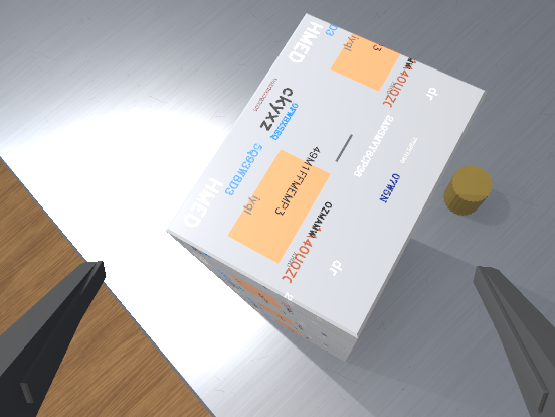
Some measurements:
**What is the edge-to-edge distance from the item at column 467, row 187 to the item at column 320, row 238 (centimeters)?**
3.5cm

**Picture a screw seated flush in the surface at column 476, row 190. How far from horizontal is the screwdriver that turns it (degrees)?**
90 degrees

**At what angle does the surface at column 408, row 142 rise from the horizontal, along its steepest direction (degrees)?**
0 degrees

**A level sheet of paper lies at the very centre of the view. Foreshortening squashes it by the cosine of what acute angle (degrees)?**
20 degrees

